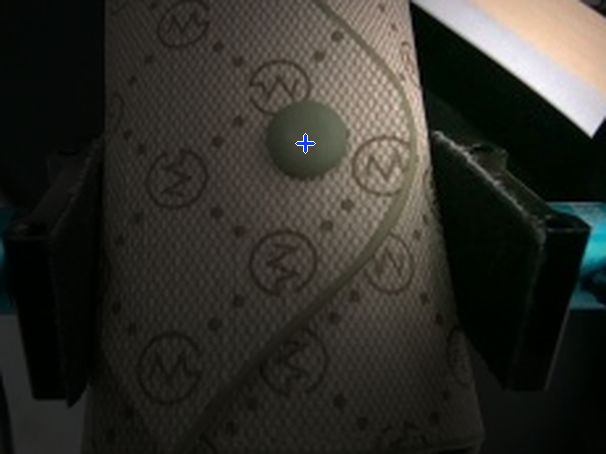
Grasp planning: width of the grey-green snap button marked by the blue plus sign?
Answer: 1.2 cm
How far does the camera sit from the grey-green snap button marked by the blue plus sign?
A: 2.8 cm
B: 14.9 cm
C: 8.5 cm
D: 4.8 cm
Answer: C
